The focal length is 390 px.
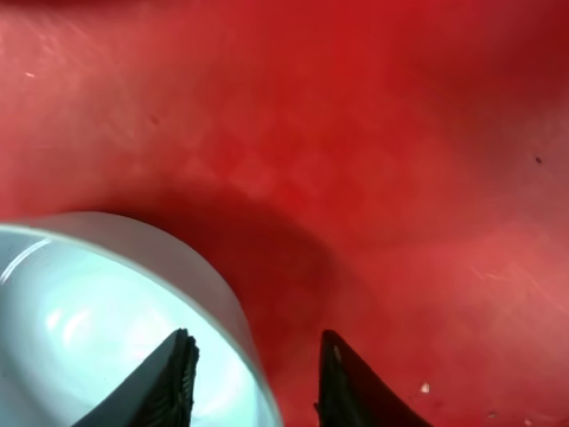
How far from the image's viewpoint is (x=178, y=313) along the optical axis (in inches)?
5.05

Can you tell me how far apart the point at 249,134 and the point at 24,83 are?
6.8 centimetres

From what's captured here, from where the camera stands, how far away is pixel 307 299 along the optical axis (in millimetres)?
130

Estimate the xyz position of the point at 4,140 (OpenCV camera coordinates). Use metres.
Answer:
(-0.086, -0.022, 0.112)

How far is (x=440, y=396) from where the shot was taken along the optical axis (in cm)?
14.3

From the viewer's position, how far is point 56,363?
0.131 m

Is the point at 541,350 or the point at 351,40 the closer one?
the point at 351,40

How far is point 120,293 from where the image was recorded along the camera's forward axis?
124mm

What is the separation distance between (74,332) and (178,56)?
9.8cm

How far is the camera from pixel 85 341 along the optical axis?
129 mm

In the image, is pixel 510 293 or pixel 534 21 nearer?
pixel 534 21

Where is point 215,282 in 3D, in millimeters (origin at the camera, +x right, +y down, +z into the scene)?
(-22, 22, 122)

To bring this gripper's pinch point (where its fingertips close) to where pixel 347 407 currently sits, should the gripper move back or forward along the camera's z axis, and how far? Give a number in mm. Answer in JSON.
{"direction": "back", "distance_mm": 28}

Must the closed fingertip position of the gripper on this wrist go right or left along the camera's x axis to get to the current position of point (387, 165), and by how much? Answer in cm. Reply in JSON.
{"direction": "right", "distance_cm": 3.8}

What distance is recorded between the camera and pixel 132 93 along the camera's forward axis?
11.0 cm

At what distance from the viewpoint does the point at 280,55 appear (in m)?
0.108

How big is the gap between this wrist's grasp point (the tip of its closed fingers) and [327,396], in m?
0.021

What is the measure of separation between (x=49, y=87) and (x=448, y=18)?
11.5 cm

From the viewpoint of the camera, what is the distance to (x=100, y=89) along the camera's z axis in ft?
0.358

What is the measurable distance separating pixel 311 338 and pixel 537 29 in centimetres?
11.4

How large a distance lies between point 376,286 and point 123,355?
0.091 m

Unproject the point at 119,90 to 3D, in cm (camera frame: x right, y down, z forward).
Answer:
(-4.9, -3.6, 11.0)

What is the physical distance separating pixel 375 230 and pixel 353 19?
6.2 cm

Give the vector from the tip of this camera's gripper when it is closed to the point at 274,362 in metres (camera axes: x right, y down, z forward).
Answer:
(0.004, 0.019, 0.042)
